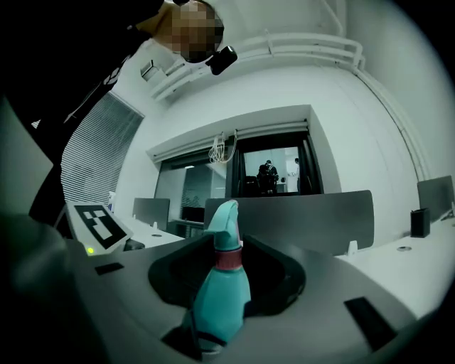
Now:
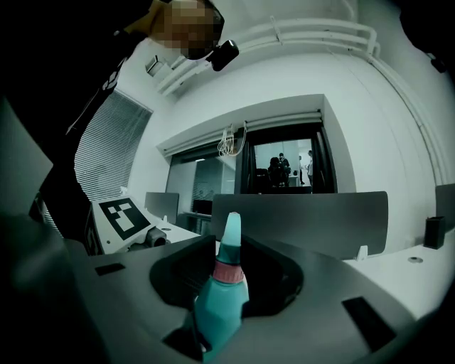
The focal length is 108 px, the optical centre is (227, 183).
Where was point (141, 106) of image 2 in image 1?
[133, 110]
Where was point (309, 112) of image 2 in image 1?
[296, 122]
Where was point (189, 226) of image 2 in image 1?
[178, 233]
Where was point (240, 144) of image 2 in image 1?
[231, 152]
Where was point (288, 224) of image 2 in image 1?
[281, 224]
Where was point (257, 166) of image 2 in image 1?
[247, 173]
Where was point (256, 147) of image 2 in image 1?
[245, 154]
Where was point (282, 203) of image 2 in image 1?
[274, 205]
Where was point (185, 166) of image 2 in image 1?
[175, 172]
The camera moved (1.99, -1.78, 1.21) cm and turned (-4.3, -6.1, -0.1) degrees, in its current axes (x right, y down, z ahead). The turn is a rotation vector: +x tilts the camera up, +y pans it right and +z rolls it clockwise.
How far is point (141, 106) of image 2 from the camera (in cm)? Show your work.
Match in image 1: (133, 110)
Lens distortion: too large to triangulate
Depth ≈ 123.4 cm
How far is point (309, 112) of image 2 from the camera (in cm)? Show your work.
Match in image 1: (296, 122)
Lens distortion: too large to triangulate
Depth ≈ 67.7 cm
